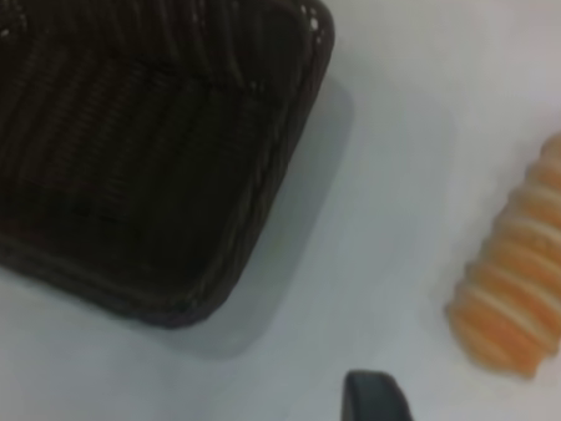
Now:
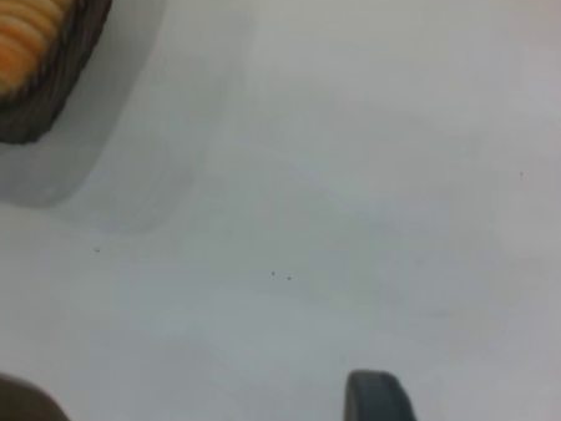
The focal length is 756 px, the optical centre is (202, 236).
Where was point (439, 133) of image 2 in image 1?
out of view
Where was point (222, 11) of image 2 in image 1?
[419, 125]
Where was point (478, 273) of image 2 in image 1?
out of view
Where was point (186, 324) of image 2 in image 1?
out of view
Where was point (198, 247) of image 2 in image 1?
hidden
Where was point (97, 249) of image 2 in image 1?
[283, 412]
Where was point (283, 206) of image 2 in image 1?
[490, 370]
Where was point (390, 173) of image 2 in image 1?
out of view
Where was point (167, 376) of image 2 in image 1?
out of view
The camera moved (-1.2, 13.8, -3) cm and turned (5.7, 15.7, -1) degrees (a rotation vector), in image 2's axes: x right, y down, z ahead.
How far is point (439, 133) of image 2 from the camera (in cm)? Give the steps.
Match in image 1: out of view, so can't triangulate
Depth ≈ 49.0 cm
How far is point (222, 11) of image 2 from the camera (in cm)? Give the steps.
Match in image 1: (419, 125)
Lens distortion: small
With the camera's turn undone = (419, 125) rotated by (-5.7, -15.7, 1) degrees = (206, 206)
Shift in y = 206 - 11 = 195 px
Pixels from centre = 206 - 236 = -30 px
Depth = (focal length * move down - pixels from centre * move ahead) / shift = (756 * 13.8 - (-30) * (-3)) / 195 = (10432.8 - 90) / 195 = 10342.8 / 195 = 53.0 cm
